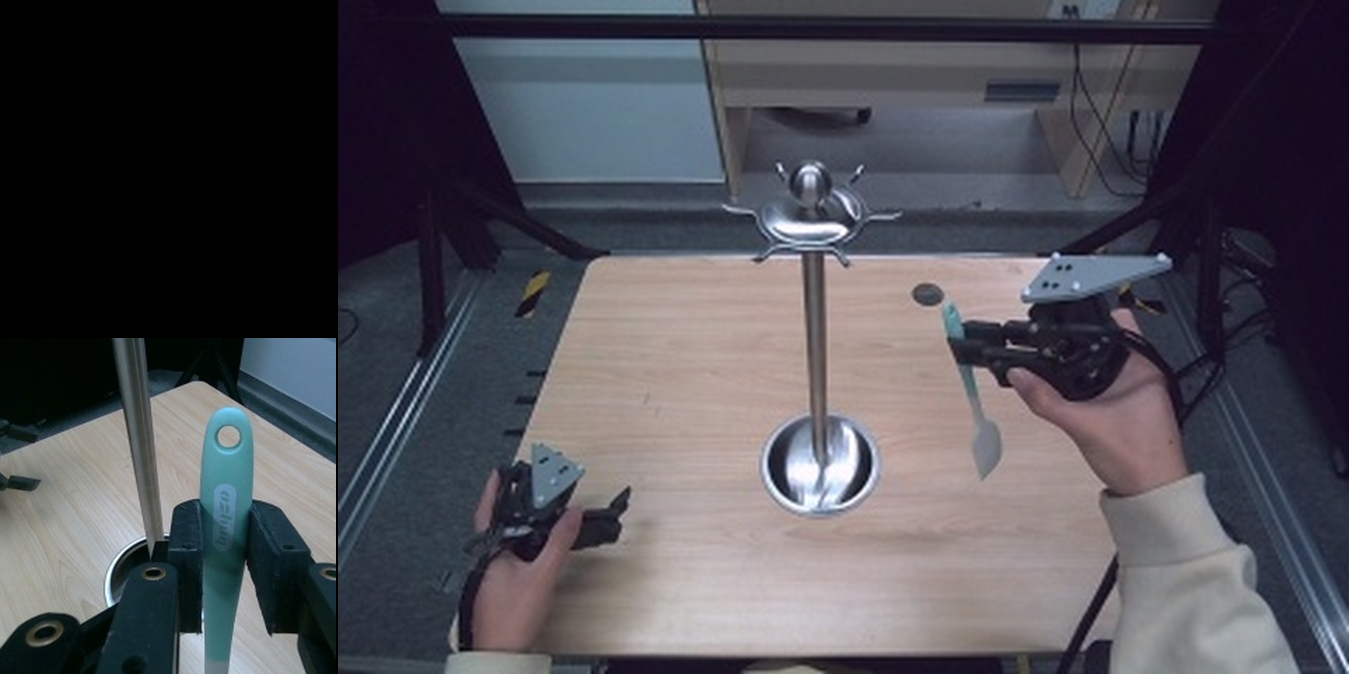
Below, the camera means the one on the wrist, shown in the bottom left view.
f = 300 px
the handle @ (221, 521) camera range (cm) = 9.9
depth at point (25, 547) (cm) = 44.9
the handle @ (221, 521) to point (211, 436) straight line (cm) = 2.8
